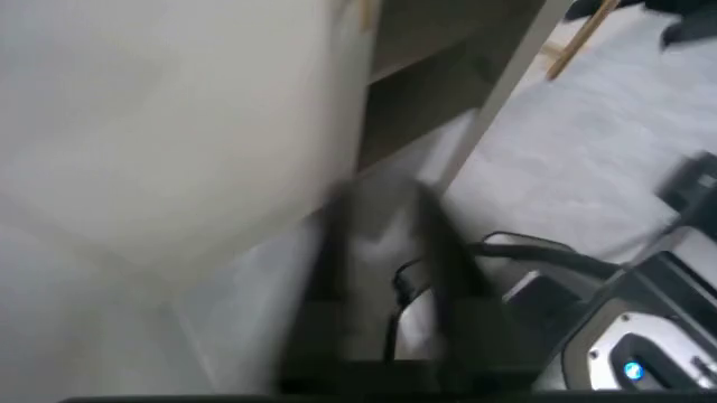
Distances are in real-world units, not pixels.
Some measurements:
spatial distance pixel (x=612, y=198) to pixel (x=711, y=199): 63.4 cm
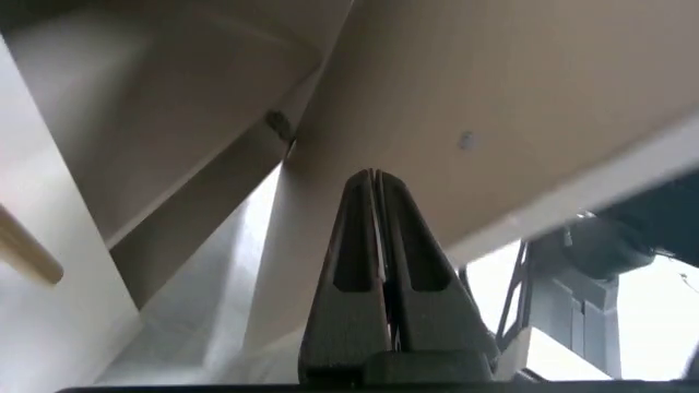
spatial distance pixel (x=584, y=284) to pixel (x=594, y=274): 1.8 cm
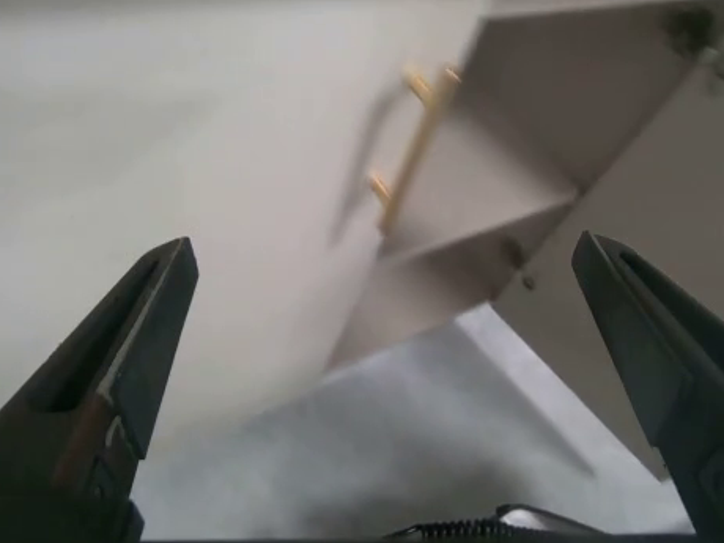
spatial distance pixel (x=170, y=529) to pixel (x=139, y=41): 71.3 cm
